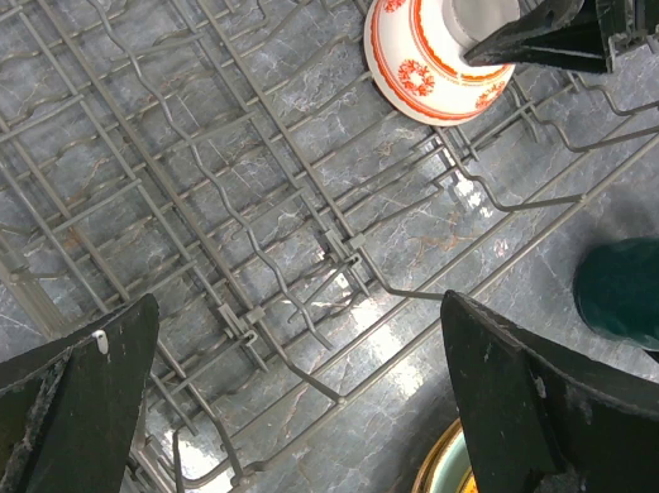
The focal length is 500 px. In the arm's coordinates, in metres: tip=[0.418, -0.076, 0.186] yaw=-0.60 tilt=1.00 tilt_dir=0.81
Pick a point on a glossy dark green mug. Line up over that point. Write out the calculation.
Glossy dark green mug: pixel (635, 286)
Spot straight below the gripper: (237, 300)
Error right in the image ≈ 0.270 m
Error up in the image ≈ 0.008 m
Image right, in the arm's axes = (cos(yaw), sin(yaw)) = (cos(-0.60), sin(-0.60)) = (0.825, -0.565)
Image up, in the arm's axes = (-sin(yaw), cos(yaw)) = (0.565, 0.825)
Move = error right × image right + error up × image up = 0.270 × (0.825, -0.565) + 0.008 × (0.565, 0.825) = (0.227, -0.146) m
Target = tip + move = (0.418, -0.076) + (0.227, -0.146) = (0.645, -0.222) m
Length of the move = √(0.227² + (-0.146)²) = 0.270 m
Already lined up (within 0.02 m)? 0.270 ≥ 0.02, so no
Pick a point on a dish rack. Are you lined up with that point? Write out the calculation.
Dish rack: pixel (138, 116)
Spot straight below the gripper: (237, 300)
Error right in the image ≈ -0.063 m
Error up in the image ≈ 0.115 m
Image right, in the arm's axes = (cos(yaw), sin(yaw)) = (cos(-0.60), sin(-0.60)) = (0.825, -0.565)
Image up, in the arm's axes = (-sin(yaw), cos(yaw)) = (0.565, 0.825)
Move = error right × image right + error up × image up = -0.063 × (0.825, -0.565) + 0.115 × (0.565, 0.825) = (0.013, 0.130) m
Target = tip + move = (0.418, -0.076) + (0.013, 0.130) = (0.431, 0.054) m
Length of the move = √(0.013² + 0.130²) = 0.131 m
Lined up (within 0.02 m)? 0.131 ≥ 0.02, so no
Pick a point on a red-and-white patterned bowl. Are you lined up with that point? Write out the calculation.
Red-and-white patterned bowl: pixel (419, 71)
Spot straight below the gripper: (237, 300)
Error right in the image ≈ 0.112 m
Error up in the image ≈ 0.147 m
Image right, in the arm's axes = (cos(yaw), sin(yaw)) = (cos(-0.60), sin(-0.60)) = (0.825, -0.565)
Image up, in the arm's axes = (-sin(yaw), cos(yaw)) = (0.565, 0.825)
Move = error right × image right + error up × image up = 0.112 × (0.825, -0.565) + 0.147 × (0.565, 0.825) = (0.175, 0.058) m
Target = tip + move = (0.418, -0.076) + (0.175, 0.058) = (0.593, -0.018) m
Length of the move = √(0.175² + 0.058²) = 0.184 m
Lined up (within 0.02 m)? 0.184 ≥ 0.02, so no
